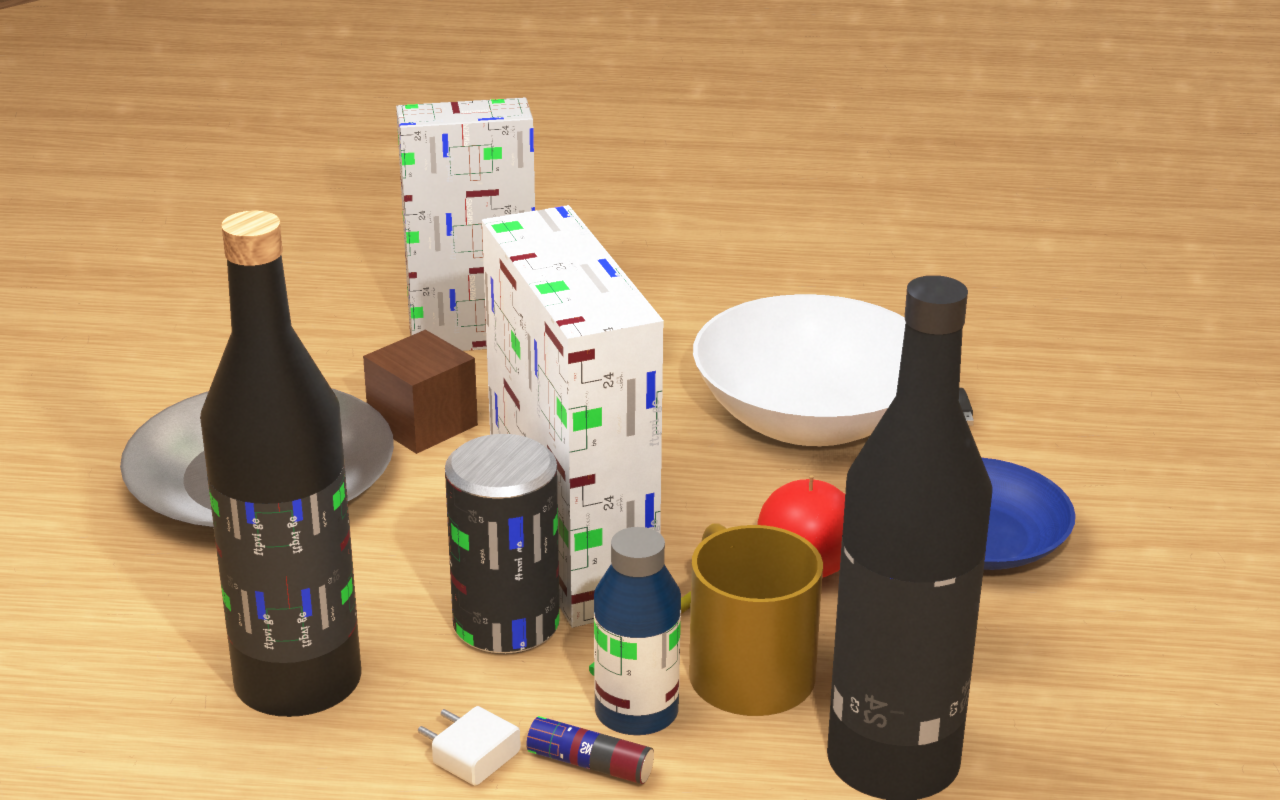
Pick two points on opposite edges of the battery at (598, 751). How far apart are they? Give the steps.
Actual size ≈ 7.4 cm
Opposite edges: (528, 732), (651, 767)
Apparent size = √((651 − 528)² + (767 − 732)²) = 128 px
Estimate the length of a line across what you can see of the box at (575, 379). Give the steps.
Actual size ≈ 26.3 cm
Opposite edges: (569, 206), (585, 624)
Apparent size = √((585 − 569)² + (624 − 206)²) = 418 px
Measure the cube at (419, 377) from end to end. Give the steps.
Actual size ≈ 7.7 cm
Opposite edges: (403, 339), (445, 439)
Apparent size = √((445 − 403)² + (439 − 339)²) = 108 px
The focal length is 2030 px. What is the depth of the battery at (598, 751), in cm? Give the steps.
Distance = focal length × actual size / apparent size = 2030 × 7.4 / 128 = 117.4 cm
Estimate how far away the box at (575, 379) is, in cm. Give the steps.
Distance = focal length × actual size / apparent size = 2030 × 26.3 / 418 = 127.7 cm
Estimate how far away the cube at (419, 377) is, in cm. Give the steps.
Distance = focal length × actual size / apparent size = 2030 × 7.7 / 108 = 144.7 cm
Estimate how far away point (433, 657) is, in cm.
123.0
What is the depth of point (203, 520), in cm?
132.1
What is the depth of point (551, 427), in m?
1.214
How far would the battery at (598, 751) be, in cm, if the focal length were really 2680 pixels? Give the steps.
Distance = focal length × actual size / apparent size = 2680 × 7.4 / 128 = 154.9 cm
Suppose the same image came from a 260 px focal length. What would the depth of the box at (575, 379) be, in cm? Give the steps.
Distance = focal length × actual size / apparent size = 260 × 26.3 / 418 = 16.4 cm
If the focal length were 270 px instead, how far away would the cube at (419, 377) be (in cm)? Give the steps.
Distance = focal length × actual size / apparent size = 270 × 7.7 / 108 = 19.2 cm
